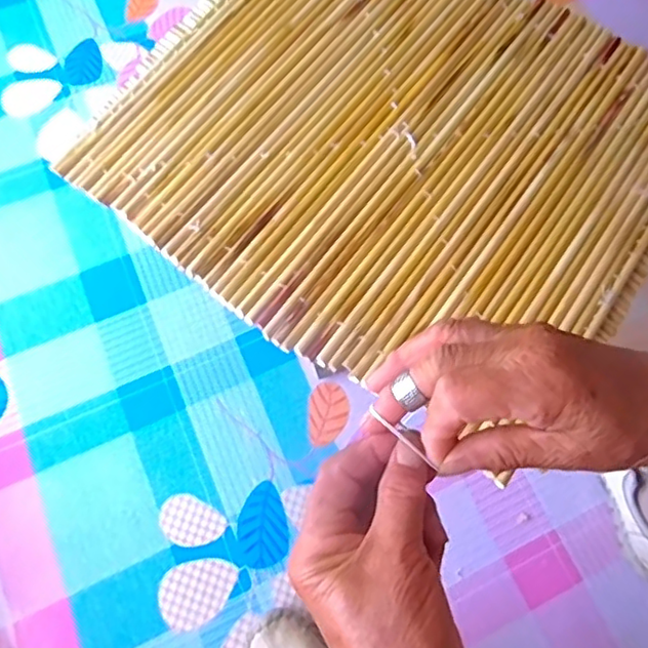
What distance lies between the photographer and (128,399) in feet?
2.50

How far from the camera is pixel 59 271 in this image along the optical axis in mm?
809

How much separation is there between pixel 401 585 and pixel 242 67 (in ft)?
1.60

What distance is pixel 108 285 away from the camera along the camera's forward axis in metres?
0.80

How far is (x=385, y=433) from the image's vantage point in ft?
0.95

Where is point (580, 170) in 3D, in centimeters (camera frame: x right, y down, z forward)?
(23.3, -13.9, 54.6)

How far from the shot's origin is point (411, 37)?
22.97 inches

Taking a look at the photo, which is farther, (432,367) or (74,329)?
(74,329)

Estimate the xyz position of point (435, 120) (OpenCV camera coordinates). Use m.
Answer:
(0.101, -0.185, 0.557)

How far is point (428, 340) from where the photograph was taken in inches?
11.75

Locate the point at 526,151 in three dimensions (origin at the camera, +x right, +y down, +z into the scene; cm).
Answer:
(18.3, -15.6, 54.7)

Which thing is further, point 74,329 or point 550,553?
point 74,329

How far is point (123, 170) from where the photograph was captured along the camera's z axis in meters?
0.57

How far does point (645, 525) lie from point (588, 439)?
45.1cm

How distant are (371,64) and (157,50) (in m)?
0.21

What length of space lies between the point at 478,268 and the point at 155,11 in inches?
28.35

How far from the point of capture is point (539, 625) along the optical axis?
65.7 centimetres

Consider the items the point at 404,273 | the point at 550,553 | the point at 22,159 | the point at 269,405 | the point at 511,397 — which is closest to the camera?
the point at 511,397

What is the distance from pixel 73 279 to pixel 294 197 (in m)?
0.39

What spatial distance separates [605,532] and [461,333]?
1.681 ft

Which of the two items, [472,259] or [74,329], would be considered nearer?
[472,259]

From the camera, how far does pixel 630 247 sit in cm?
52.1

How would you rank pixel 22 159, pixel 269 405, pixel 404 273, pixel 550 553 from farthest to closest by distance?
pixel 22 159 → pixel 269 405 → pixel 550 553 → pixel 404 273
